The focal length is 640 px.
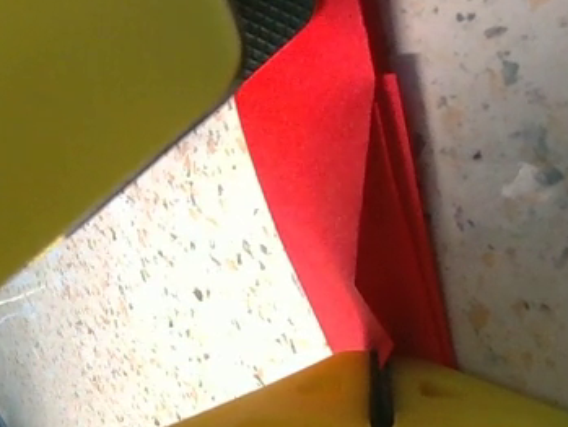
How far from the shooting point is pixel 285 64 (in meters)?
0.091

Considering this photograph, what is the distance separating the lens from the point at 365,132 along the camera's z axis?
82 millimetres

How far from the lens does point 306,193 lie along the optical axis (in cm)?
9.9

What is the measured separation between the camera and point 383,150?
7.9 centimetres

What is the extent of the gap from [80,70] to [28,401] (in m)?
0.382

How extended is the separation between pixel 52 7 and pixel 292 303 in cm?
8.4

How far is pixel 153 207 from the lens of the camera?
15.4 cm

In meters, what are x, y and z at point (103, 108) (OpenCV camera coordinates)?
(-0.011, -0.007, 0.040)

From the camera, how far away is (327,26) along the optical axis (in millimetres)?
80

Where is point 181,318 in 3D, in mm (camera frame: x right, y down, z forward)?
(-24, 25, 161)

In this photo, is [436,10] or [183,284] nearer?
[436,10]

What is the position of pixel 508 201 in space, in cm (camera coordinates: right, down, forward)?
(2.5, -0.1, 6.9)

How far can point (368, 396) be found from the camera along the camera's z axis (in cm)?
7.7

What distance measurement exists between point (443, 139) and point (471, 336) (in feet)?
0.085

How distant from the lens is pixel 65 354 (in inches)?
10.81

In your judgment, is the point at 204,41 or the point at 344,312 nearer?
the point at 204,41

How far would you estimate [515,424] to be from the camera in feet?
0.225

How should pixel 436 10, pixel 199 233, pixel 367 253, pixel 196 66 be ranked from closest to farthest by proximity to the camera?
pixel 196 66 < pixel 436 10 < pixel 367 253 < pixel 199 233

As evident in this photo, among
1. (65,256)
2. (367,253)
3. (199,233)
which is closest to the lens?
(367,253)

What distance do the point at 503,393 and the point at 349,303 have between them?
1.16 inches

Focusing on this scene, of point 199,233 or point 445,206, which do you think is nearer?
point 445,206
